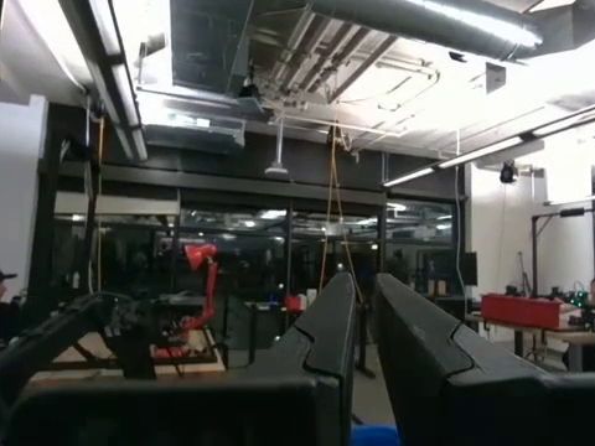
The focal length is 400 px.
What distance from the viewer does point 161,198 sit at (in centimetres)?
472.7

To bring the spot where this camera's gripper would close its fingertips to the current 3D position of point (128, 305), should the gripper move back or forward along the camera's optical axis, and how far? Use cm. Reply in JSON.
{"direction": "forward", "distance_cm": 57.3}

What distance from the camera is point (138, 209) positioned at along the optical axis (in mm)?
4662

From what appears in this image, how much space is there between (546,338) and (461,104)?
215.6 centimetres

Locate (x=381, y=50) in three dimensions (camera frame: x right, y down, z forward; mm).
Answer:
(628, -1290, 2955)

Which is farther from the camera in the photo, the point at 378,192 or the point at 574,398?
the point at 378,192

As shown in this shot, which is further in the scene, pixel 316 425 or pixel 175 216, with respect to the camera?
pixel 175 216

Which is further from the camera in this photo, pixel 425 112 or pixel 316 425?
pixel 425 112

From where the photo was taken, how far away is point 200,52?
2.461m

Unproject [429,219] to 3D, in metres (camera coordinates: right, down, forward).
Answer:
(1.758, -0.043, 5.240)

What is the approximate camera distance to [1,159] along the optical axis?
11.717 feet

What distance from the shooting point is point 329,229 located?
5.002 metres

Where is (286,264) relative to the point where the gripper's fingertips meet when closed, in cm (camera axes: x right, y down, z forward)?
(-13.2, 47.2, 473.6)

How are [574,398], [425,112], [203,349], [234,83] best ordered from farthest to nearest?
[425,112] > [234,83] > [203,349] > [574,398]

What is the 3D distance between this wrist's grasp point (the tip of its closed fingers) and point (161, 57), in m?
3.468

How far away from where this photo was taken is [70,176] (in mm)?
4276

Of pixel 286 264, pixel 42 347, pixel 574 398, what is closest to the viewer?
pixel 574 398

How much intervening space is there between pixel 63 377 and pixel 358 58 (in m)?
2.797

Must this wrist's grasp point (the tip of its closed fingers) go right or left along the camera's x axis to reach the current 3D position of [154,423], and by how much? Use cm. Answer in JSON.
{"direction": "left", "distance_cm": 3.3}

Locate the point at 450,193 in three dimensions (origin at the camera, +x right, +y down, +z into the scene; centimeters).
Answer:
(209.1, -39.9, 534.9)

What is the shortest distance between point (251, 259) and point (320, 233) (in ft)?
2.924

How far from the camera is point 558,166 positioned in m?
4.897

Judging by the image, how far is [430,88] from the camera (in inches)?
137.92

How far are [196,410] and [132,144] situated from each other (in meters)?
3.766

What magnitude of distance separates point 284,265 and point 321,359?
15.722 feet

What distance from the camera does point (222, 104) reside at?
3548mm

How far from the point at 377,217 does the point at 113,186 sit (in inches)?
122.37
